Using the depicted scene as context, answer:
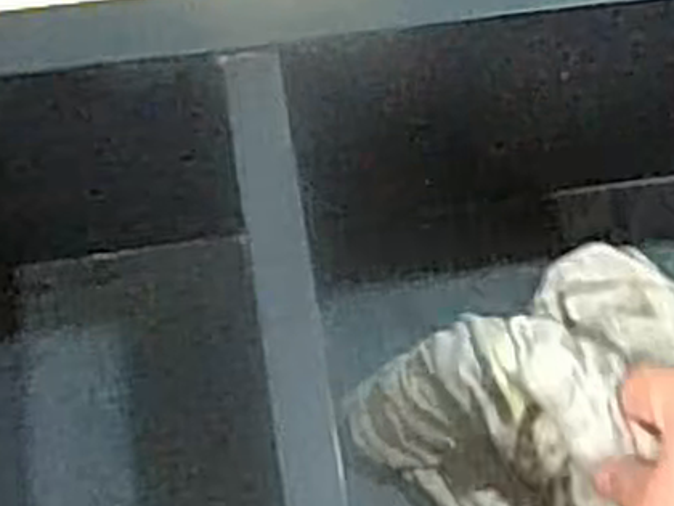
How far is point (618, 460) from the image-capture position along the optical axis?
50.8 centimetres

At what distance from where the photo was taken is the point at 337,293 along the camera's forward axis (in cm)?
57.6

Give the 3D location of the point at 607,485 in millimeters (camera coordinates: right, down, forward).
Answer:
(113, 97, 513)

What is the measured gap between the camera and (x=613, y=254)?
1.884ft

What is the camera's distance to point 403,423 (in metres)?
0.548

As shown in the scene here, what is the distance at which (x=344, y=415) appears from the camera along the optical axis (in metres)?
0.564

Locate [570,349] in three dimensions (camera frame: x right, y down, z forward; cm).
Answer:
(9.6, 3.9, 50.5)

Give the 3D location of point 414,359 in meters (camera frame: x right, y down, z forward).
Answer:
(0.034, 0.046, 0.541)

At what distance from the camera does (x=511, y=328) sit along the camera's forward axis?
52.8 cm

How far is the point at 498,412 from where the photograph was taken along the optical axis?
0.516 m

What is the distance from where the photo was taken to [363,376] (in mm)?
564

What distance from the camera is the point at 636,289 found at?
560 millimetres
